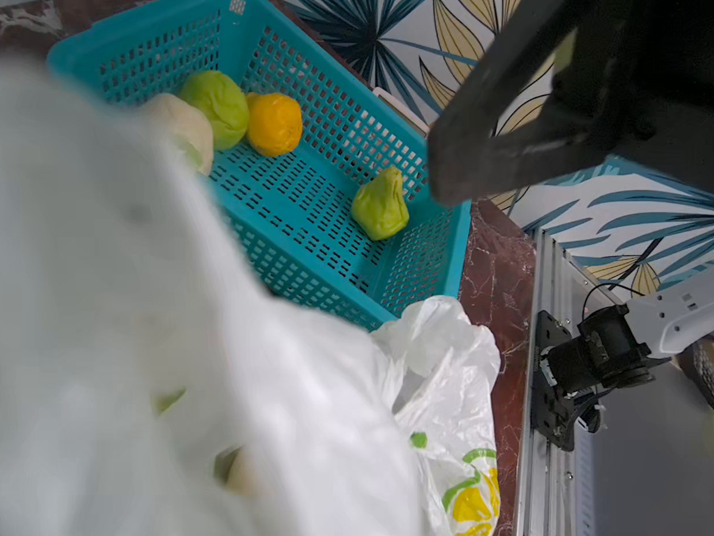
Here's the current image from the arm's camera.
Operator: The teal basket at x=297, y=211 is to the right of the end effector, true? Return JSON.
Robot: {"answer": false}
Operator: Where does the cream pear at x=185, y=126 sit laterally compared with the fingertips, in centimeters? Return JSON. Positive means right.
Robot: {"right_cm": -16}
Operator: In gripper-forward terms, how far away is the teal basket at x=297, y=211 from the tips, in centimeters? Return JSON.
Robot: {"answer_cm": 37}
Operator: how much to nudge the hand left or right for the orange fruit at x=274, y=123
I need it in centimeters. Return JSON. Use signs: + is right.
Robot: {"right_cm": -10}
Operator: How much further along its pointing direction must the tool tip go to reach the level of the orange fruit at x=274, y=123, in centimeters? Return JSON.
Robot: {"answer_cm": 38}
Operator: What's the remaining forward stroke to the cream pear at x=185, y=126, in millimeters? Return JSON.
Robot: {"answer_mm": 291}
